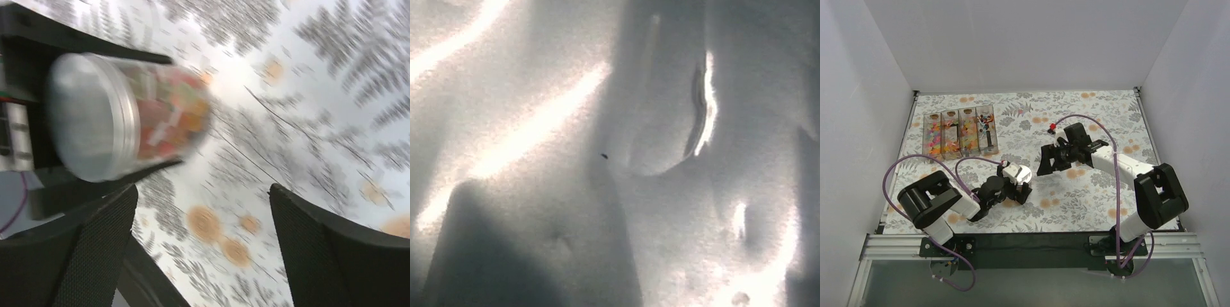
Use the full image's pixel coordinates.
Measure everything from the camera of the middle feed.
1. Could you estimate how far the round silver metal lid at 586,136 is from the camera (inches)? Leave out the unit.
2.4
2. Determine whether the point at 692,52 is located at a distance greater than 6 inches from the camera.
no
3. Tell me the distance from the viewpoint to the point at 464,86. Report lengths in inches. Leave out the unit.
2.3
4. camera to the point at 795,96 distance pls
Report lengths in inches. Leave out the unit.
2.7
